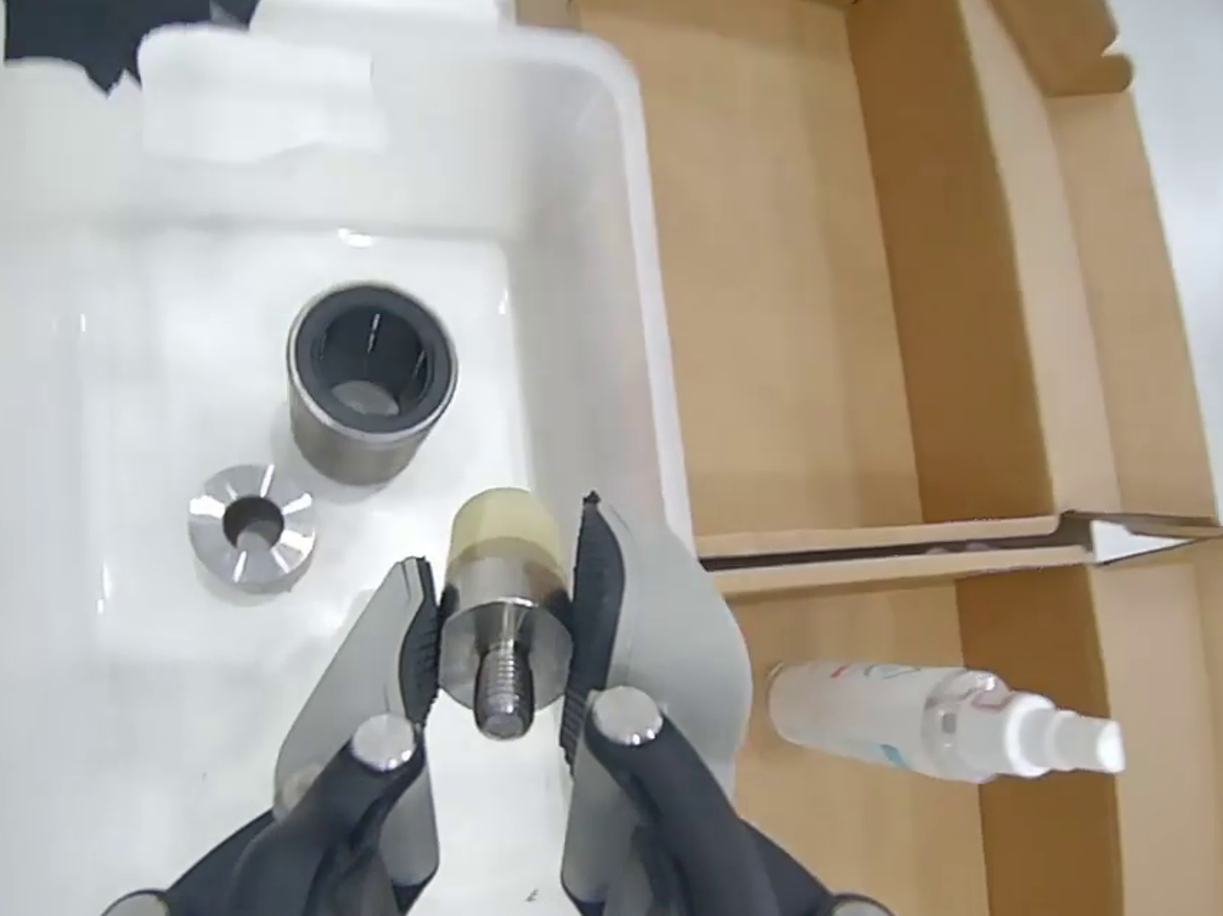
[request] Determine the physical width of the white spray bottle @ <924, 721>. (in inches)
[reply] 1.5 in
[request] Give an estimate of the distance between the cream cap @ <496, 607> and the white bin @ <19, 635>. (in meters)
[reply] 0.200 m
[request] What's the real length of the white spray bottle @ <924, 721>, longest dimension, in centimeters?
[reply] 13.4 cm
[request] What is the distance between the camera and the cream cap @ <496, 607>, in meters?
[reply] 0.113 m
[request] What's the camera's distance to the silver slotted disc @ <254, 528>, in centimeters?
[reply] 22.0 cm
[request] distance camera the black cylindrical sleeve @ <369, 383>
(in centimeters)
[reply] 25.4 cm
